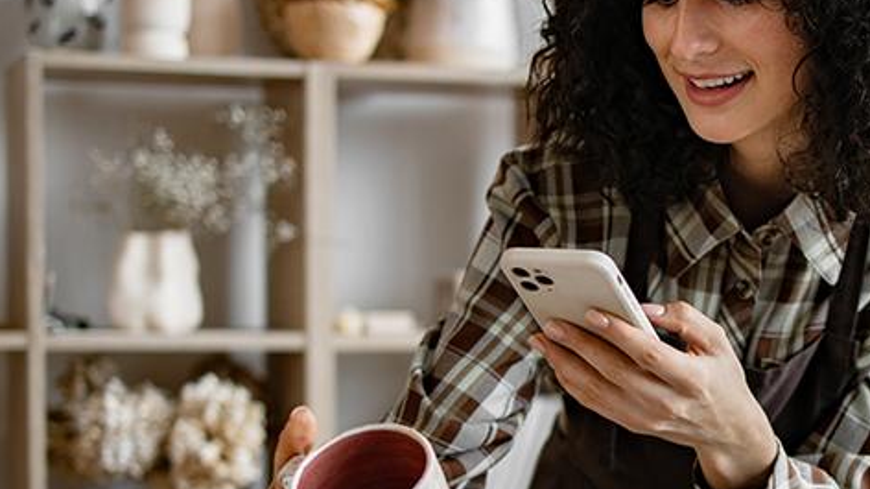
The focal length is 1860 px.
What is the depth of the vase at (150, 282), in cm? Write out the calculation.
Edges: (157, 230), (157, 335)
Physical span ≈ 17.6 cm
Span in the image = 335 - 230 = 105 px
Depth = focal length * physical span / span in the image = 1860 * 17.6 / 105 = 311.8 cm
